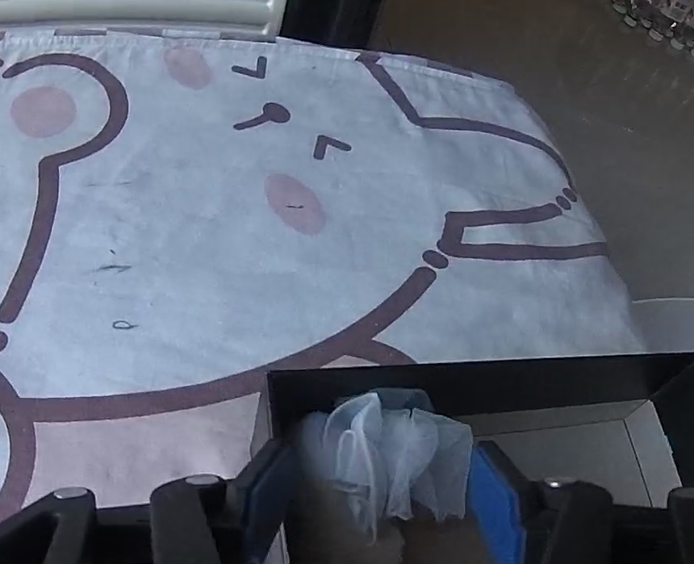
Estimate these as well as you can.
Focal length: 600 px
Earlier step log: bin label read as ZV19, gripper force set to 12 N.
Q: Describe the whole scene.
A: A gripper with two dark jaws holds a crumpled, pale, thin piece of material over an open box with dark sides. Behind it is a light cloth printed with a simple cartoon animal with pink cheeks. A plain brownish surface is visible at the upper right.
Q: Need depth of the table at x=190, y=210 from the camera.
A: 30.4 centimeters
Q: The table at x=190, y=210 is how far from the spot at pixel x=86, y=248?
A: 5.8 centimeters
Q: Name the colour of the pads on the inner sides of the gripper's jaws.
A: Blue
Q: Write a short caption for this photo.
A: Gripper holding crumpled material at a box
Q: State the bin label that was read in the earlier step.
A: ZV19
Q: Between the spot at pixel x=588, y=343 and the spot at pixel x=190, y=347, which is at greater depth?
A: The spot at pixel x=588, y=343
